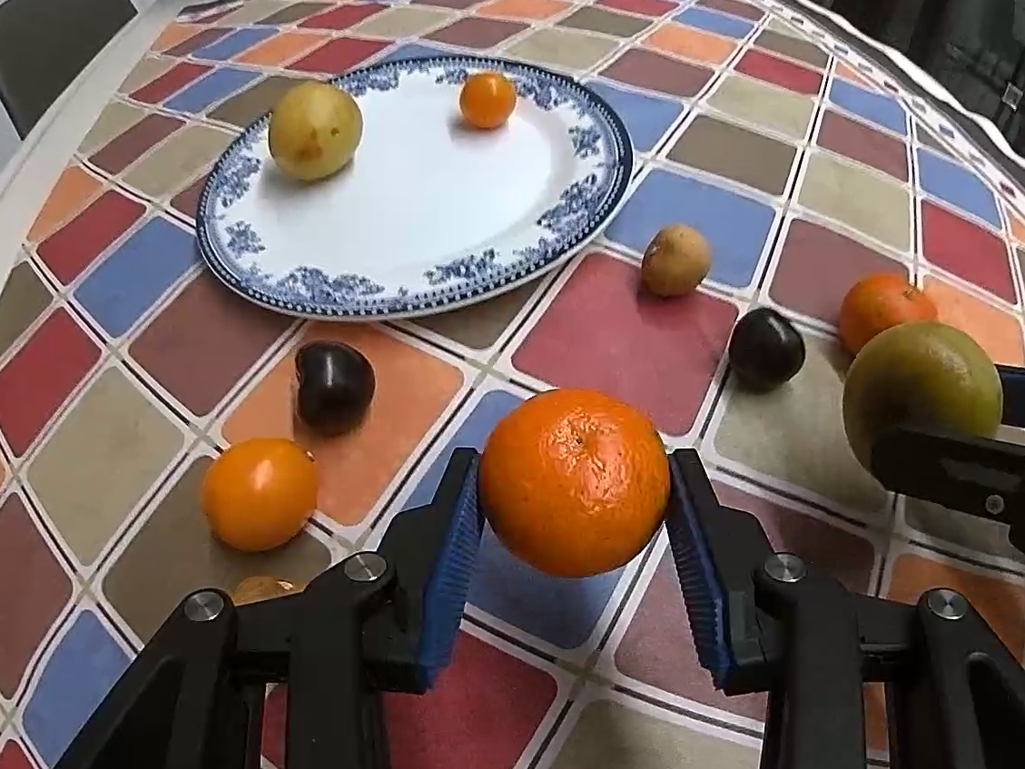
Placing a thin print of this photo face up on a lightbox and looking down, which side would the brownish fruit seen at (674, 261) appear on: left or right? right
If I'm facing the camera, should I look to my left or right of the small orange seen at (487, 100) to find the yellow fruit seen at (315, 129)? right
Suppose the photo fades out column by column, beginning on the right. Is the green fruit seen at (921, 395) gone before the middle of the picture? yes
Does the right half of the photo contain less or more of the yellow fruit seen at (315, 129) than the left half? less
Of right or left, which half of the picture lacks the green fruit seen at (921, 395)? left
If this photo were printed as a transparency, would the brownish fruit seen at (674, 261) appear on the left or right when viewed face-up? right
